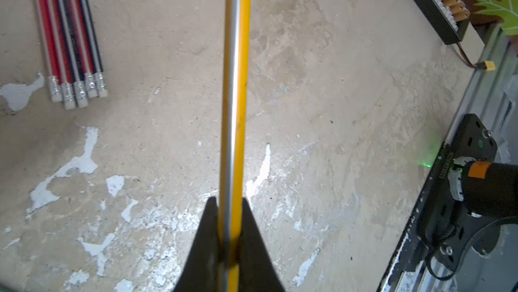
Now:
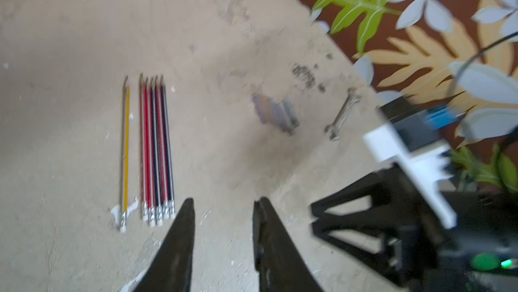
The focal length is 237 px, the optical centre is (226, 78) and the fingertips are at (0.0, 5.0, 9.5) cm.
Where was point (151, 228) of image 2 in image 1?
[71, 111]
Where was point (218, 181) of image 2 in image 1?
[173, 46]
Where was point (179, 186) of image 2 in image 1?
[111, 55]
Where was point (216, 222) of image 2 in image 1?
[173, 98]
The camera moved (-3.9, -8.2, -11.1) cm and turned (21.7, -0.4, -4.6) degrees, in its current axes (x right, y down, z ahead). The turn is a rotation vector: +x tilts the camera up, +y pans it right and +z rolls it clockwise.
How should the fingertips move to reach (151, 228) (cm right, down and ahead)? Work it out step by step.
Match in image 1: (71, 111)
Lens distortion: small
With the camera's turn undone = (71, 111) rotated by (-21.7, 0.4, 4.6) degrees = (48, 197)
Shift in x = 48 - 151 = -103 px
Pixels from centre = 48 - 226 = -178 px
Depth = (focal length * move right - pixels from centre * move ahead) / shift = (237 * (-3.9) - (-178) * (-11.1)) / (-103) = (-924.3 - 1975.8) / (-103) = -2900.1 / (-103) = 28.2 cm
Right of the camera ~ -8.8 cm
Down from the camera ~ 16.8 cm
From the fingertips = (right, down, depth) - fingertips = (-8.8, 16.8, 28.2) - (0.0, 5.0, 9.5) = (-8.8, 11.8, 18.7) cm
Between the fingers? no
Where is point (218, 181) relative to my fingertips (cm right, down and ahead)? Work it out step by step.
Match in image 1: (173, 46)
Lens distortion: small, but non-square pixels can throw off triangulation
Depth ~ 33.2 cm
Right of the camera ~ -1.1 cm
Down from the camera ~ 13.6 cm
From the fingertips = (right, down, depth) - fingertips = (-1.1, 13.6, 33.2) - (0.0, 5.0, 9.5) = (-1.1, 8.6, 23.7) cm
Between the fingers? no
